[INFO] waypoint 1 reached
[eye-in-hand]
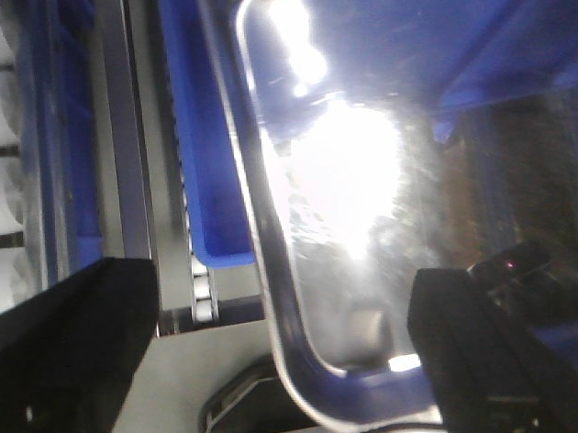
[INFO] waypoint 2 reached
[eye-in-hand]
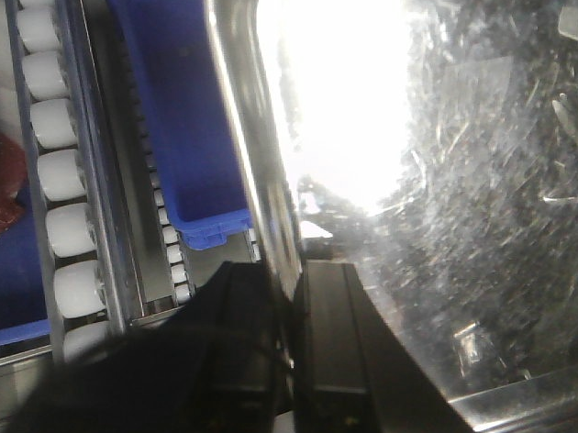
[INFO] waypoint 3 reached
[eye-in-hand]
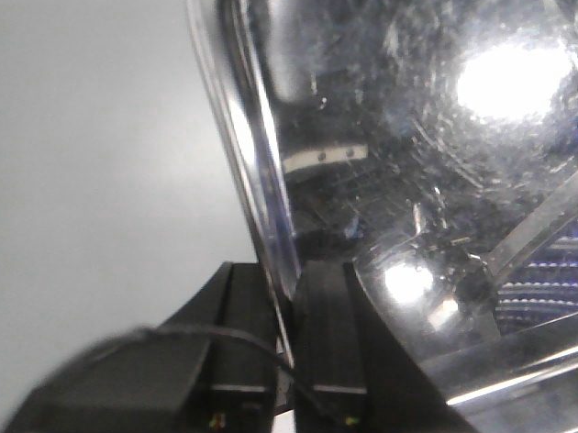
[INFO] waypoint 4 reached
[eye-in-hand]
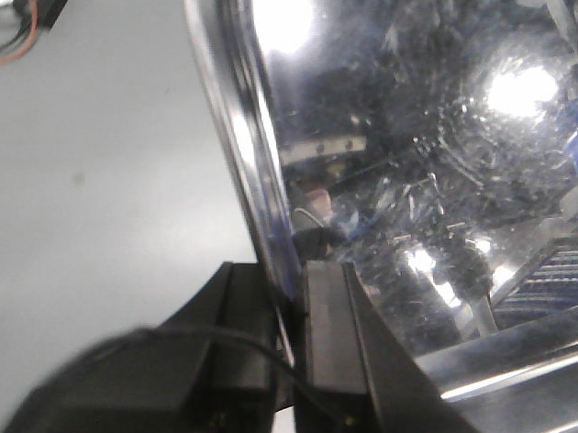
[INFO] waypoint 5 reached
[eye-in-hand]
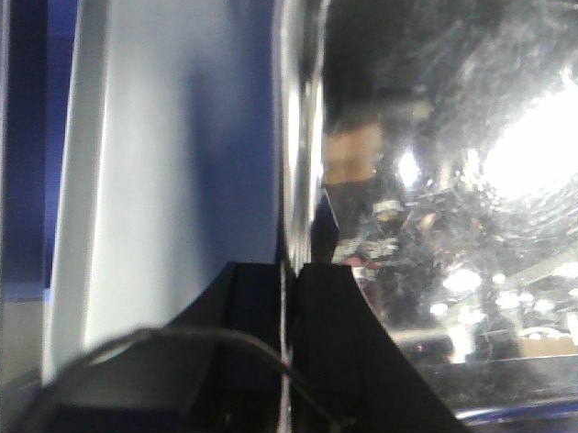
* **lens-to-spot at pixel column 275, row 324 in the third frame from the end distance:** 10.1cm
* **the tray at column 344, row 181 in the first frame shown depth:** 23.4cm
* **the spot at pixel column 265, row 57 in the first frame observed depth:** 19.7cm
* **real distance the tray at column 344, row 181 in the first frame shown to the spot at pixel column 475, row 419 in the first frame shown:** 16.3cm
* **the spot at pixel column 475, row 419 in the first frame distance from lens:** 8.0cm
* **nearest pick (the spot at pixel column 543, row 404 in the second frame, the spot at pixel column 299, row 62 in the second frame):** The spot at pixel column 299, row 62 in the second frame
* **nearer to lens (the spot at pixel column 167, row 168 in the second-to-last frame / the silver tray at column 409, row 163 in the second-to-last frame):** The silver tray at column 409, row 163 in the second-to-last frame
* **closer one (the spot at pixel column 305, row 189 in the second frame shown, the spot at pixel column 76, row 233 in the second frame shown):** The spot at pixel column 305, row 189 in the second frame shown
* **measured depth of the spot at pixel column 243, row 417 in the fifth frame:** 7.3cm
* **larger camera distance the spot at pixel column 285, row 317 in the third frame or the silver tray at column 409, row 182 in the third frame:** The silver tray at column 409, row 182 in the third frame
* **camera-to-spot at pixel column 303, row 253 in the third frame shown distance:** 15.9cm
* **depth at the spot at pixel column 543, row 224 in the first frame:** 23.4cm
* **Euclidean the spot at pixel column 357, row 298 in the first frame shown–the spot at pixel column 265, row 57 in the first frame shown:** 11.8cm
